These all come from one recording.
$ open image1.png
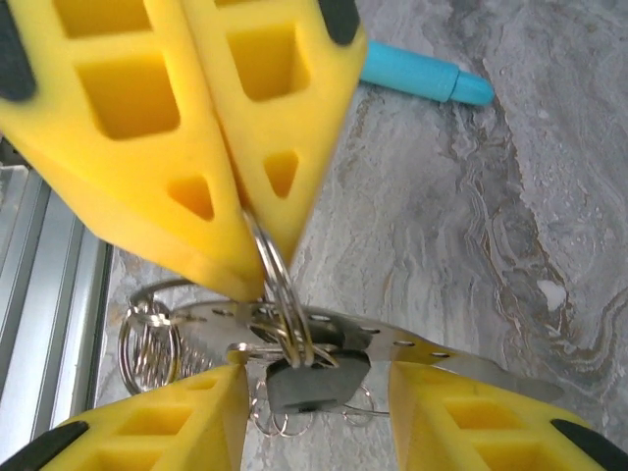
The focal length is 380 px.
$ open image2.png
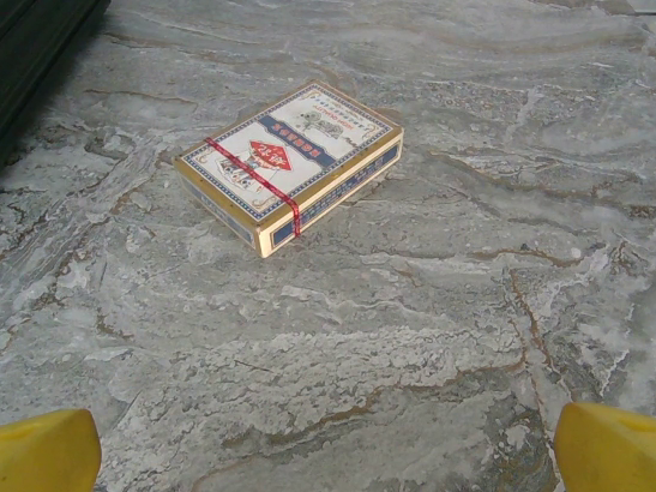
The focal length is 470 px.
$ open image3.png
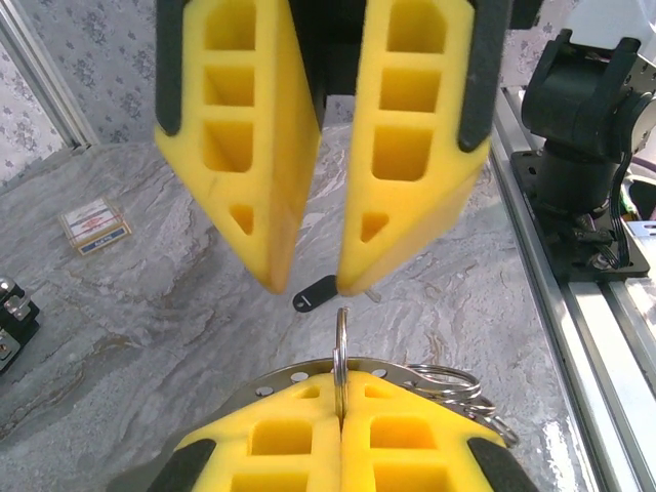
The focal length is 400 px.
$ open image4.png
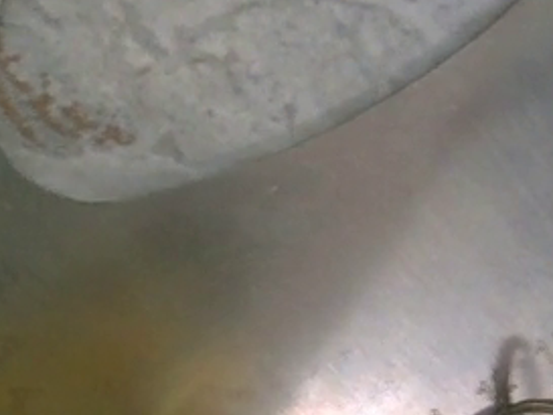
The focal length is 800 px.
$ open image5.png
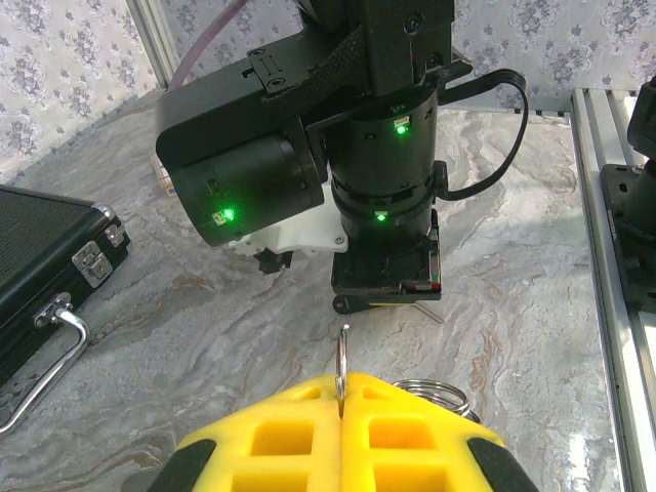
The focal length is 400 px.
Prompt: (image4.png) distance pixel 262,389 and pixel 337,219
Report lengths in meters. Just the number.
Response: 0.024

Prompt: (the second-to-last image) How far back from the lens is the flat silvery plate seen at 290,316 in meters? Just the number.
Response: 0.103

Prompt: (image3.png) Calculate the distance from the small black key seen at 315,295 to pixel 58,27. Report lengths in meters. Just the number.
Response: 0.664

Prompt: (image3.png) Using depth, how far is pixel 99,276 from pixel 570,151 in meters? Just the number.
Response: 0.467

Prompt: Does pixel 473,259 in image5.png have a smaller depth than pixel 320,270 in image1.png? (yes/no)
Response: No

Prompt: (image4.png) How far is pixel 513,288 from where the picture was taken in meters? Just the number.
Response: 0.111

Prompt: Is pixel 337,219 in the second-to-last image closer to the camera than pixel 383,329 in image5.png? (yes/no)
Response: Yes

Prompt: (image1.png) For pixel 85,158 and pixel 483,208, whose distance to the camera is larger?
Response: pixel 483,208

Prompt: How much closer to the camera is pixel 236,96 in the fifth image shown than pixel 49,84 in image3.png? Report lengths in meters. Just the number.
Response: 0.541

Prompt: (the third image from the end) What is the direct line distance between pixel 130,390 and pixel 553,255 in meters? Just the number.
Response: 0.361

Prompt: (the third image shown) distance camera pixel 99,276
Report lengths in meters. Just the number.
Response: 0.418

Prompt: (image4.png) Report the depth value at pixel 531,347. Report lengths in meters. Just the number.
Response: 0.113

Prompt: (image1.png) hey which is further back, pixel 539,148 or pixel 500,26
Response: pixel 500,26

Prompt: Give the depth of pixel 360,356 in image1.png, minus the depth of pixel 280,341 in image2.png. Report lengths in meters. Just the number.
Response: -0.083

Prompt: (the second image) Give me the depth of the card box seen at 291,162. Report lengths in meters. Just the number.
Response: 0.201

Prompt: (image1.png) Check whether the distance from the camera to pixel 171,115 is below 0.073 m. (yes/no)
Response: Yes

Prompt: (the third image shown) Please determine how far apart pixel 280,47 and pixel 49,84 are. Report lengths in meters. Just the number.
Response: 0.825

